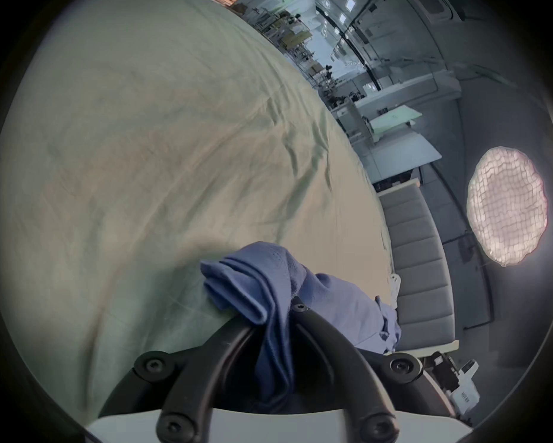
point (389, 203) range from camera: 109 cm
point (343, 115) observed depth: 476 cm
point (311, 102) vs point (169, 109) nearer: Point (169, 109)
